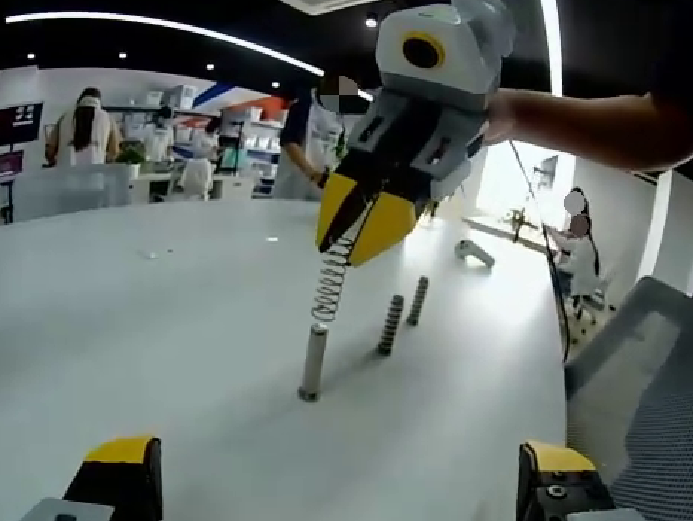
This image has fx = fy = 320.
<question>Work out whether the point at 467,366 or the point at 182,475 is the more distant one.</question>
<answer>The point at 467,366</answer>
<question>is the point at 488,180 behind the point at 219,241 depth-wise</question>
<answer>Yes</answer>
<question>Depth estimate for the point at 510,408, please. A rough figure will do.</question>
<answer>23 cm</answer>
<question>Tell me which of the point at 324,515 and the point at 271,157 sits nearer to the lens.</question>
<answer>The point at 324,515</answer>
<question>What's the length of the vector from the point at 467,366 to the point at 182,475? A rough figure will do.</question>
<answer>27 cm</answer>
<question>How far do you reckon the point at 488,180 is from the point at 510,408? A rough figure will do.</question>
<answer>475 cm</answer>
